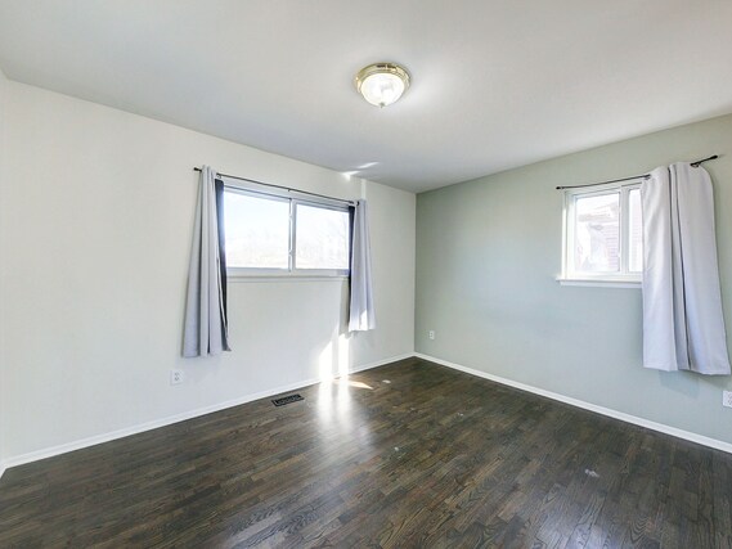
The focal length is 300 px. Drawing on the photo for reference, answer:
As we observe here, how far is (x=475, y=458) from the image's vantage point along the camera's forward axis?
6.63ft

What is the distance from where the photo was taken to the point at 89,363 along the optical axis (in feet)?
6.72

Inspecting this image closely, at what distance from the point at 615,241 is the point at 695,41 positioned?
1611mm

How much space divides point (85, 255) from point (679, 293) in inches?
165

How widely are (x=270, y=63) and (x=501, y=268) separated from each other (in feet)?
9.59

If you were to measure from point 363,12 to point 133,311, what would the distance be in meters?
2.40

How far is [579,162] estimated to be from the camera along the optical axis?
2.85 metres

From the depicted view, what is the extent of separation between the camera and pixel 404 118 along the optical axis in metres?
2.26

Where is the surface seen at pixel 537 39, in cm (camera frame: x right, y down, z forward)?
(83, -114, 149)

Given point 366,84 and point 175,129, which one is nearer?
point 366,84

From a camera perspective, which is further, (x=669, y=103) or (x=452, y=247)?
(x=452, y=247)

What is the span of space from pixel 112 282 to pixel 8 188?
29.8 inches

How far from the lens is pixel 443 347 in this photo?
13.2ft

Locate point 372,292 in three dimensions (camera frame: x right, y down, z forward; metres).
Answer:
(0.07, 0.22, 3.67)

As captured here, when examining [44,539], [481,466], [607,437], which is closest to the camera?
[44,539]

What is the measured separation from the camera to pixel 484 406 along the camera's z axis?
278 centimetres

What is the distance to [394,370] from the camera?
3.74 m

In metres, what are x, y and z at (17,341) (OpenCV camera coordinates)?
(-2.15, 0.41, 1.83)

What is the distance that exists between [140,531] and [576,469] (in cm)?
243

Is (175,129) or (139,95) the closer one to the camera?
(139,95)

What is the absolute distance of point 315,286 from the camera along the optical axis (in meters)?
3.30

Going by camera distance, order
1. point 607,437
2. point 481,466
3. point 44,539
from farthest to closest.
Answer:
point 607,437, point 481,466, point 44,539

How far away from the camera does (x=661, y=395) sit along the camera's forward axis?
2.42 m
